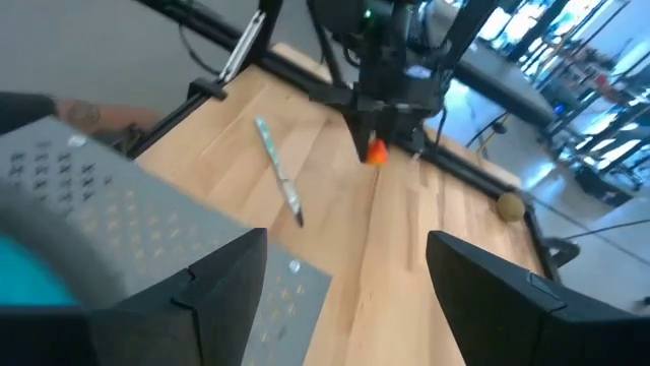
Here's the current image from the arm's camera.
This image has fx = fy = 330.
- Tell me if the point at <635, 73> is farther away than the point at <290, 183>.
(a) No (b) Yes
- b
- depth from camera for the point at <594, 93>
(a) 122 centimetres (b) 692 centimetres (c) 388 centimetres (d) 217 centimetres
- c
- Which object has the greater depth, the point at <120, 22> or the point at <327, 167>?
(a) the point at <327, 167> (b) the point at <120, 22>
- b
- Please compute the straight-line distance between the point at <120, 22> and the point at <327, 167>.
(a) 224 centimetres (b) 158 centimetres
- a
